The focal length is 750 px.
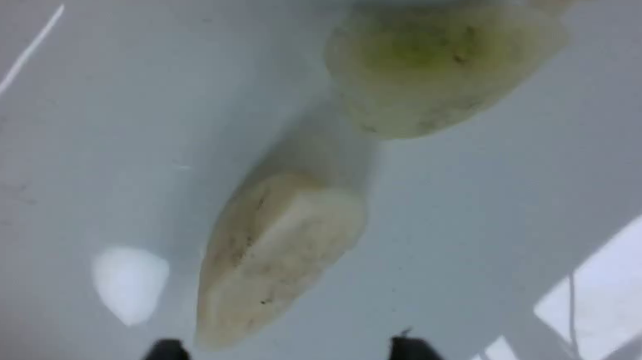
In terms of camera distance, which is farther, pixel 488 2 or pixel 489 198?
pixel 489 198

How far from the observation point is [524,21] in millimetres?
193

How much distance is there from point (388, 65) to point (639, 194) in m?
0.093

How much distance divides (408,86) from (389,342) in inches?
3.36

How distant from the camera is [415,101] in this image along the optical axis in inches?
6.99

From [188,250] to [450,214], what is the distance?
74 millimetres

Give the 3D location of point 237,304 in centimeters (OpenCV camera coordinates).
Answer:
(-2.3, 3.5, 20.9)

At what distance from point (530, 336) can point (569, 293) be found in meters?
0.017

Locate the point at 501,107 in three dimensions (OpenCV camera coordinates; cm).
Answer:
(4.8, -1.9, 20.4)

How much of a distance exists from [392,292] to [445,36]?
0.255 feet

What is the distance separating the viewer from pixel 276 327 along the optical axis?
215 mm

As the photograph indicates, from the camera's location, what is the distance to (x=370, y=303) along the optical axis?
218 mm

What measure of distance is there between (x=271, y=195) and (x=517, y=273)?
0.078 metres

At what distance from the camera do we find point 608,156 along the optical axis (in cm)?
21.4

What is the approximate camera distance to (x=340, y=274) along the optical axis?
0.214 m

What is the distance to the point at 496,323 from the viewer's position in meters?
0.227

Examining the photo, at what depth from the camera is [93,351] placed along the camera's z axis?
0.205 meters

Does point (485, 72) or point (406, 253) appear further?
point (406, 253)

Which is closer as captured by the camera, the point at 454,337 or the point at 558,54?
the point at 558,54

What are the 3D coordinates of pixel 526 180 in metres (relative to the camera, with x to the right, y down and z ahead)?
(0.057, 0.000, 0.213)

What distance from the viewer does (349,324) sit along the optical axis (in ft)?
0.719
